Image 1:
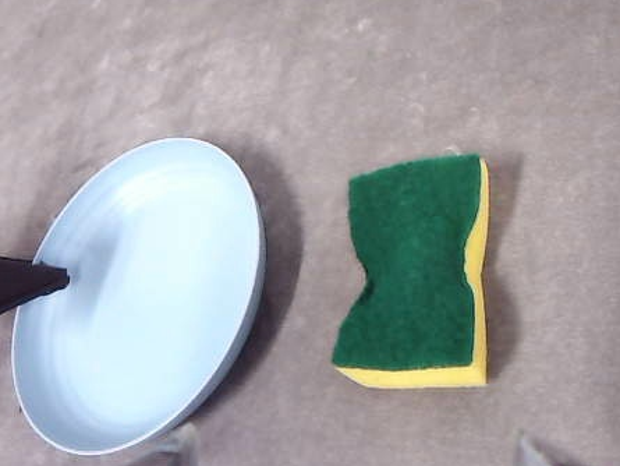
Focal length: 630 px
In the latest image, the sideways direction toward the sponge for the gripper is right.
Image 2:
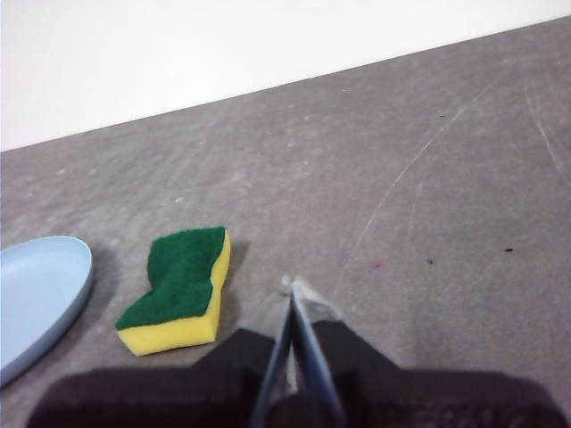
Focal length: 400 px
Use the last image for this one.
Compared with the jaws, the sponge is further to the left in the image.
